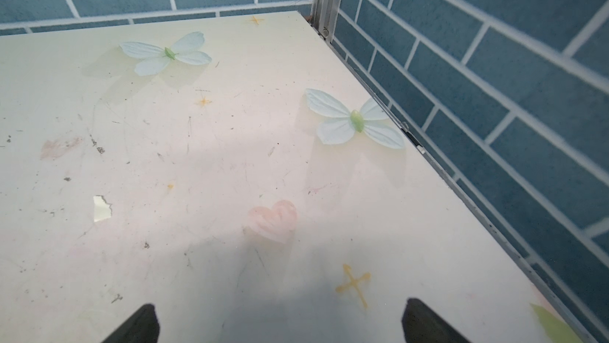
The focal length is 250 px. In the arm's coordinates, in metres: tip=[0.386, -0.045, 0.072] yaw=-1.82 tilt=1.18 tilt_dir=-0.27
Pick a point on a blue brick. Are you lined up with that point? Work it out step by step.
Blue brick: pixel (540, 1)
Spot straight below the gripper: (270, 339)
Error right in the picture ≈ 0.193 m
Error up in the picture ≈ 0.185 m
Picture right, in the arm's axes = (cos(yaw), sin(yaw)) = (cos(-1.82), sin(-1.82)) = (-0.247, -0.969)
Picture up, in the arm's axes = (-sin(yaw), cos(yaw)) = (0.969, -0.247)
Move = error right * picture right + error up * picture up = 0.193 * (-0.247, -0.969) + 0.185 * (0.969, -0.247) = (0.132, -0.233) m
Target = tip + move = (0.386, -0.045) + (0.132, -0.233) = (0.518, -0.278) m
Distance to move = sqrt(0.132^2 + (-0.233)^2) = 0.268 m
Lined up (within 0.02 m)? 0.268 >= 0.02, so no
